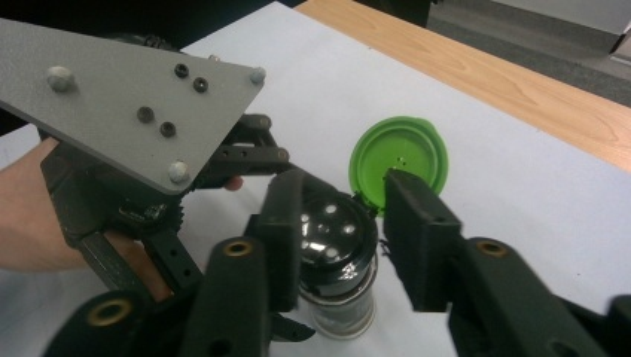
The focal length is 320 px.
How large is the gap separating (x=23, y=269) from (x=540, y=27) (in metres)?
2.027

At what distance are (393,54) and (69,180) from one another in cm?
37.1

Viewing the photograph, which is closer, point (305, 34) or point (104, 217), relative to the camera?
point (104, 217)

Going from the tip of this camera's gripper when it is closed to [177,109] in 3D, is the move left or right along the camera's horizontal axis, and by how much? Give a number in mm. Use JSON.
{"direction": "left", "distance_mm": 51}

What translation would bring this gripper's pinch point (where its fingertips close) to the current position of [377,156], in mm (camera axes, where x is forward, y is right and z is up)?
(21, 17, 15)

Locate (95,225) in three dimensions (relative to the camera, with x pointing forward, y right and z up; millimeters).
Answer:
(118, -80, -17)

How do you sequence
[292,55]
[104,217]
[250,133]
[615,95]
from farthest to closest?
[615,95] → [292,55] → [250,133] → [104,217]

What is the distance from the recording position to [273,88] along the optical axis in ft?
1.163

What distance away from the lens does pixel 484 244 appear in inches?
2.70

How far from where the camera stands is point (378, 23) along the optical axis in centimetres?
44.6

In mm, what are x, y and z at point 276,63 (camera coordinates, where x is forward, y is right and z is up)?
(382, -46, 136)

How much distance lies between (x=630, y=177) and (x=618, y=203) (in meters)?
0.027

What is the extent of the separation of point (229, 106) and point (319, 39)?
0.329m

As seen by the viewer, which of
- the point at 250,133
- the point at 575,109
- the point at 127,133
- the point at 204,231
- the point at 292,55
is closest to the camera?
the point at 127,133

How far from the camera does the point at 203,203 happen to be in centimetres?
27.2

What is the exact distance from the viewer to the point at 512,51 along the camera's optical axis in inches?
58.26

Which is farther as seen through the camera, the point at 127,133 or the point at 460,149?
the point at 460,149

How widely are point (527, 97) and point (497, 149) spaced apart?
107 millimetres

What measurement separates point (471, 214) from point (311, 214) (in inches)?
6.30

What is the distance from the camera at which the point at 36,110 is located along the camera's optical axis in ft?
0.261

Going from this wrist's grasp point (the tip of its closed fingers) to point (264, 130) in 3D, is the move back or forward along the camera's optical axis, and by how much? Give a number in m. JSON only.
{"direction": "forward", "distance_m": 0.086}

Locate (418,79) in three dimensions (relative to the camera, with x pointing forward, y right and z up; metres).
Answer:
(0.332, 0.107, 0.101)

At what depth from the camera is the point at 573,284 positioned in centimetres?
19.7

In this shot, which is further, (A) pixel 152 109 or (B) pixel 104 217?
(B) pixel 104 217

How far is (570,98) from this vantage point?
31.9cm

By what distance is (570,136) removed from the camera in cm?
29.1

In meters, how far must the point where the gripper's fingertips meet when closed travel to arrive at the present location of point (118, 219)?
0.085
